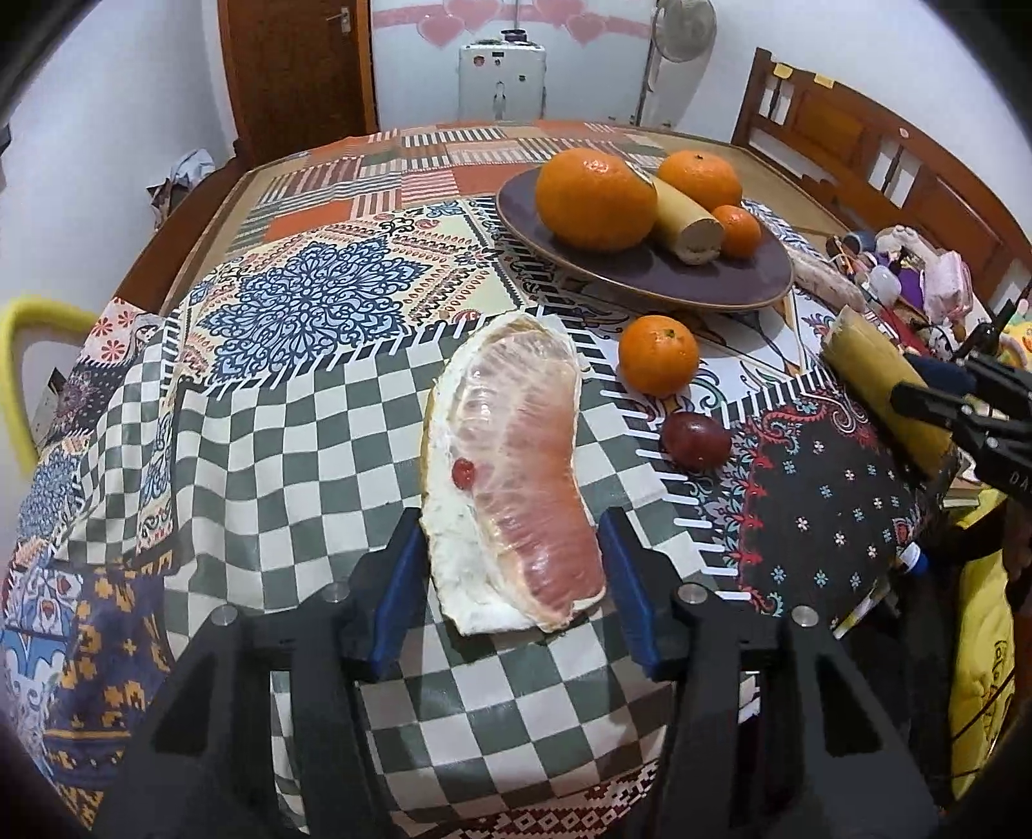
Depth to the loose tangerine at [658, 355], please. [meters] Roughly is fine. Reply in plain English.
Seen from the camera, the loose tangerine at [658, 355] lies at a depth of 0.14 meters.

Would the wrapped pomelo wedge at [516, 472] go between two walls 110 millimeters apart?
Yes.

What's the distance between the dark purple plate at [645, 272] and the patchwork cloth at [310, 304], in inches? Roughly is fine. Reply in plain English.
The patchwork cloth at [310, 304] lies at a distance from the dark purple plate at [645, 272] of about 7 inches.

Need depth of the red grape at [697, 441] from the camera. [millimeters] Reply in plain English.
The distance between the lens and the red grape at [697, 441] is 131 millimeters.

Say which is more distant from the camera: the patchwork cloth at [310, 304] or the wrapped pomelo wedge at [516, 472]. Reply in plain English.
Of the pair the patchwork cloth at [310, 304] and the wrapped pomelo wedge at [516, 472], the one farther out is the patchwork cloth.

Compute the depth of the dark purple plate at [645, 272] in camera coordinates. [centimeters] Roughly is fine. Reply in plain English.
In this image, the depth of the dark purple plate at [645, 272] is roughly 20 centimeters.

